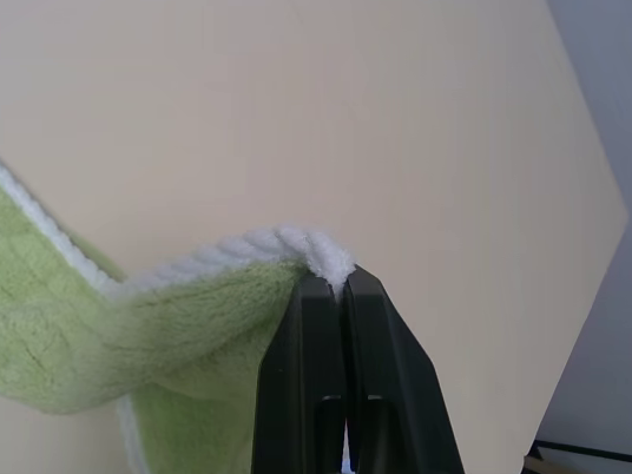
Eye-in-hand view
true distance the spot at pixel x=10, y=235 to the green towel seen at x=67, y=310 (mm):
46
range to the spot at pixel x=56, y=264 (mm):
217
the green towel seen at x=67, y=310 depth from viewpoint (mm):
209
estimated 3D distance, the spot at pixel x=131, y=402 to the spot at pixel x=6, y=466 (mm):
64
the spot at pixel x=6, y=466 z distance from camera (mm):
215
